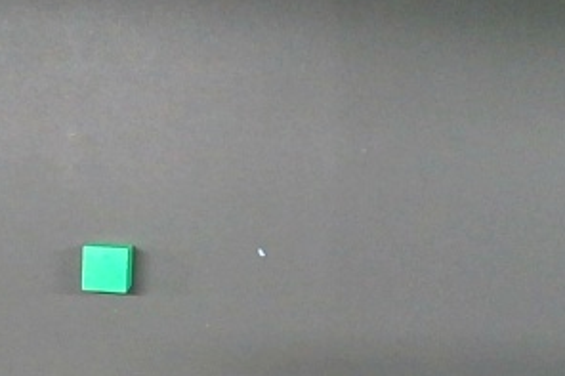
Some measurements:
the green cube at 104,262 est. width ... 1.5 inches
